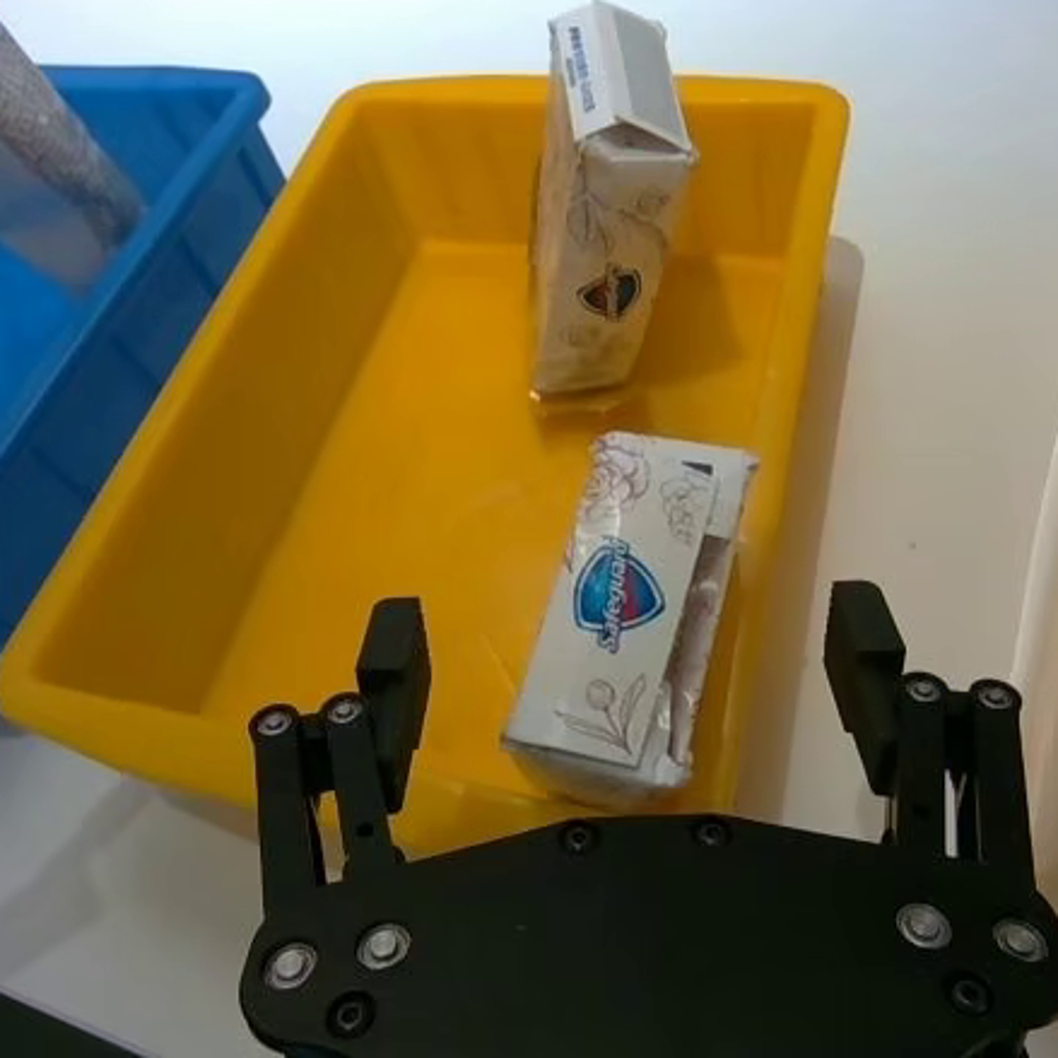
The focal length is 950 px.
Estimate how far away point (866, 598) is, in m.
0.175
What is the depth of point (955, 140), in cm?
38.3
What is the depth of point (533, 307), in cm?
32.5
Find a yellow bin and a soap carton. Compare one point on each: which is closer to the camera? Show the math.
Yellow bin: at (348, 449), depth ~ 34.7 cm
Soap carton: at (620, 155), depth ~ 25.0 cm
Comparison: 25.0 < 34.7
Closer to the camera: soap carton
